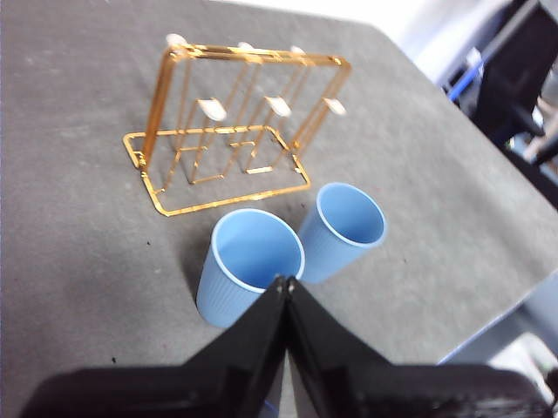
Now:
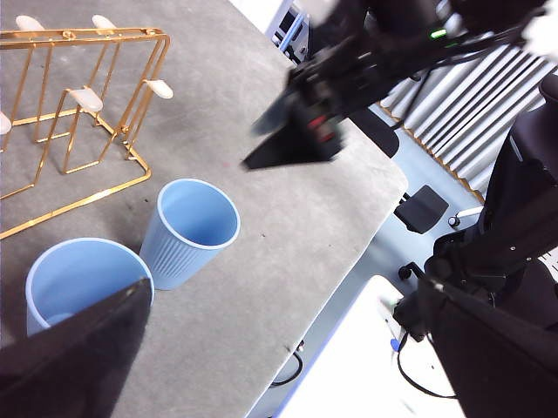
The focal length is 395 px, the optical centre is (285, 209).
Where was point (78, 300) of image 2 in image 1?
[240, 266]
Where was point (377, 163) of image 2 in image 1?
[544, 217]
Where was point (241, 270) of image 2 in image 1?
[378, 286]
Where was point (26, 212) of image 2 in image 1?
[213, 195]
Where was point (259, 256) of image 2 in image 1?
[397, 278]
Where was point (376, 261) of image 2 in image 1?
hidden
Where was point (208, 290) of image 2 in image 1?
[344, 294]
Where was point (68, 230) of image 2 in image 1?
hidden
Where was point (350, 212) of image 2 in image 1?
[506, 262]
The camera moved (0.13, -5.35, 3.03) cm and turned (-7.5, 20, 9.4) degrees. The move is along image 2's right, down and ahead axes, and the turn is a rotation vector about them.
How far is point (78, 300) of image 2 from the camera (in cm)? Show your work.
In image 1: (240, 266)
Lens distortion: small
Without the rotation = (240, 266) rotated by (7.5, -20, -9.4) degrees = (97, 236)
Parallax in y = 236 - 300 = -64 px
Pixels from centre = 236 - 209 = 27 px
Depth = (focal length · move down - pixels from centre · move ahead) / parallax = (395 · (-5.35) - 27 · 3.03) / (-64) = (-2113.25 - 81.81) / (-64) = -2195.06 / (-64) = 34.3 cm
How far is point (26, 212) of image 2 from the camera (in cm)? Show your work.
In image 1: (213, 195)
Lens distortion: small
Without the rotation = (213, 195) rotated by (7.5, -20, -9.4) degrees = (46, 163)
Parallax in y = 163 - 212 = -49 px
Pixels from centre = 163 - 209 = -46 px
Depth = (focal length · move down - pixels from centre · move ahead) / parallax = (395 · (-5.35) - (-46) · 3.03) / (-49) = (-2113.25 - (-139.38)) / (-49) = -1973.87 / (-49) = 40.3 cm
